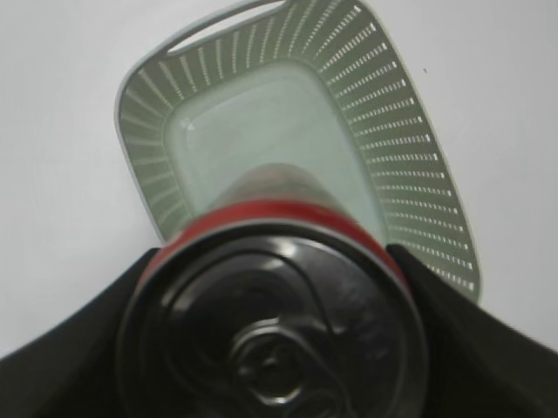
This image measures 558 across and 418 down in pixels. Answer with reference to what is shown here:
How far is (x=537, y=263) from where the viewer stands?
34.5 cm

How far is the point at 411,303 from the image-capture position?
0.083m

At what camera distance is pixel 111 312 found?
0.085 metres

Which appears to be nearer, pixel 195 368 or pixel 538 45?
pixel 195 368

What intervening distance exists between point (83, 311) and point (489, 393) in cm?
7.4

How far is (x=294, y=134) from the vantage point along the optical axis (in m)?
0.303

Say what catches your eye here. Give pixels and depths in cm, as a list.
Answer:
- basket (418, 175): 25.8 cm

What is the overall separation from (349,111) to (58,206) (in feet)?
0.672

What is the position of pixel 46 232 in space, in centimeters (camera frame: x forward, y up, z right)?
(28.4, -2.6, -15.4)

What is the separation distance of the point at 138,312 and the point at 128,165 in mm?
132

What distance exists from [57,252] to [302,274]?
257mm

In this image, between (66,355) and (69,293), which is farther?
(69,293)

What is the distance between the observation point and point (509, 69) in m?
0.330

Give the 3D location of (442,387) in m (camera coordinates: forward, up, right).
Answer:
(0.081, -0.036, 0.030)

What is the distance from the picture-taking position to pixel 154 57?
204mm

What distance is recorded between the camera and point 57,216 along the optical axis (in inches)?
11.21

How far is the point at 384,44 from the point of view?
22.7 cm

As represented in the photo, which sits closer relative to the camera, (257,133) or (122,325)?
(122,325)
